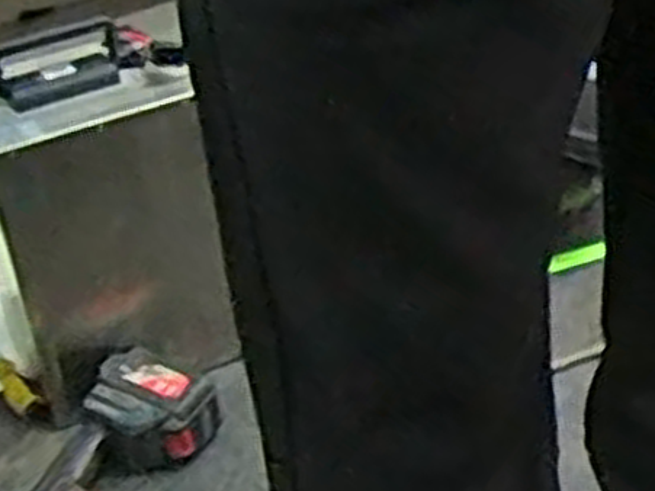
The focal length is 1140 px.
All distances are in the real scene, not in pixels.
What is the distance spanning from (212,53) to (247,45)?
1.04 inches

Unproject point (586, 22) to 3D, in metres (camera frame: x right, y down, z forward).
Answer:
(0.106, -0.091, 0.468)

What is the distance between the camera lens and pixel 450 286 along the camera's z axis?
500 mm

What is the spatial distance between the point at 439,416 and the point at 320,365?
63 mm

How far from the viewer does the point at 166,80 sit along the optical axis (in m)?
1.059

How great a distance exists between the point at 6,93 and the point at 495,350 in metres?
0.651

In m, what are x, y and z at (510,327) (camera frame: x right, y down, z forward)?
(0.087, 0.039, 0.539)

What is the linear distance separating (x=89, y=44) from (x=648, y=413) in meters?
0.655

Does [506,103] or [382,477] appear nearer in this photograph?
[506,103]

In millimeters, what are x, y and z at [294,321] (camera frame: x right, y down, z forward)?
(-15, 35, 522)

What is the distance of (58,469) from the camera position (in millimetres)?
1054

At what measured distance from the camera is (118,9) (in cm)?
196.1

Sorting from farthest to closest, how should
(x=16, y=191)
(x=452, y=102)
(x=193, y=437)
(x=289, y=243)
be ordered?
(x=193, y=437), (x=16, y=191), (x=289, y=243), (x=452, y=102)

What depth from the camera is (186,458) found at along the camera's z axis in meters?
1.108

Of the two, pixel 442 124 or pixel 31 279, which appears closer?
pixel 442 124

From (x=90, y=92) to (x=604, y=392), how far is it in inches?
22.92

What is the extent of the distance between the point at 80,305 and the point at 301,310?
61.6cm

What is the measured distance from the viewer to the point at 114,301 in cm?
111.4

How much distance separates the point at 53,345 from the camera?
42.77 inches

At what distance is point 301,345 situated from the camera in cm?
52.5

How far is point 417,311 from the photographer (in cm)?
49.7

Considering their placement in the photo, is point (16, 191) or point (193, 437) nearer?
point (16, 191)

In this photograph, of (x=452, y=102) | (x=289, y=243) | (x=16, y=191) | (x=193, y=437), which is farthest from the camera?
(x=193, y=437)
